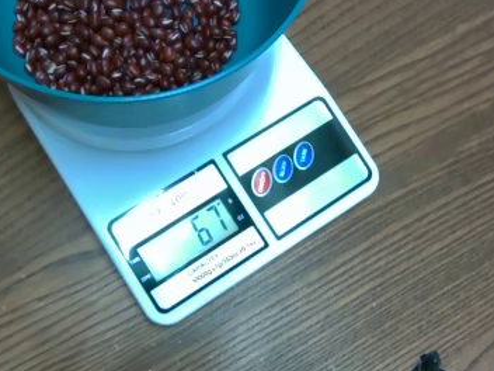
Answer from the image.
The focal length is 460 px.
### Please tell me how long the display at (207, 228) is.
roughly 5.1 cm

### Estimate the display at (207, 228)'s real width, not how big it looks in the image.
roughly 2.1 cm

